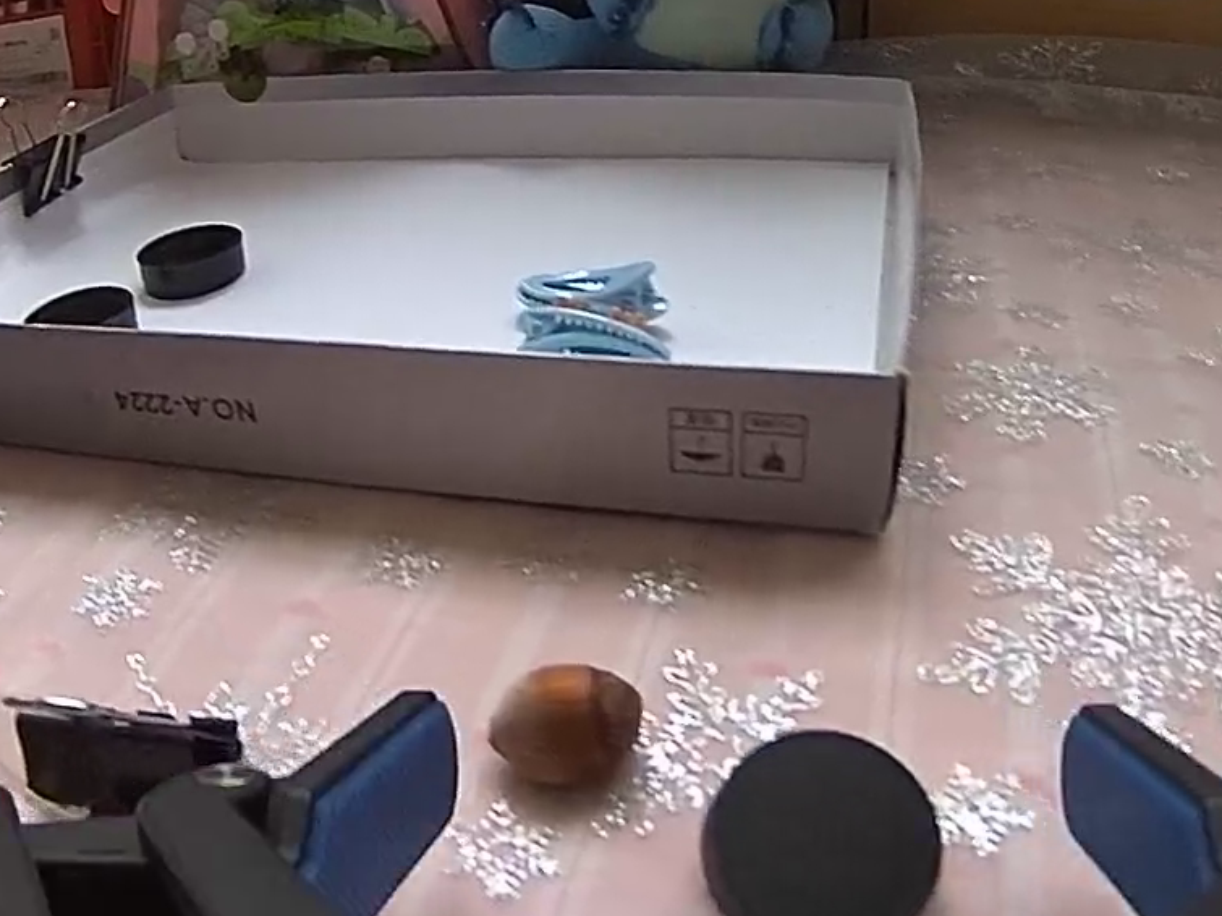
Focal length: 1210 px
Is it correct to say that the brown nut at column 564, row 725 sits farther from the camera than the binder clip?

no

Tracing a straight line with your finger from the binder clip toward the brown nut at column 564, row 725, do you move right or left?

right

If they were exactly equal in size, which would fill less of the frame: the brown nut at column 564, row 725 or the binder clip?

the binder clip

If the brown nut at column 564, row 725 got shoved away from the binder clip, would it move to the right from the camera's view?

yes

